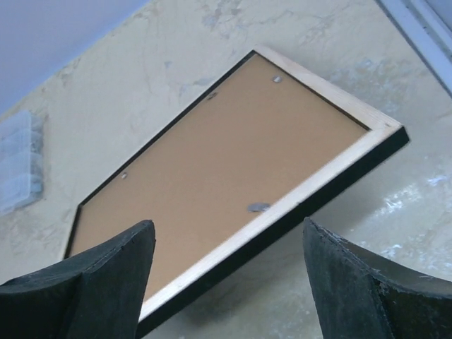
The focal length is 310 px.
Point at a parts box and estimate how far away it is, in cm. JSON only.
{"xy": [10, 169], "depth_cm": 63.6}
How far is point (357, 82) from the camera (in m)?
0.420
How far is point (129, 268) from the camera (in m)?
0.110
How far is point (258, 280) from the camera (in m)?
0.416
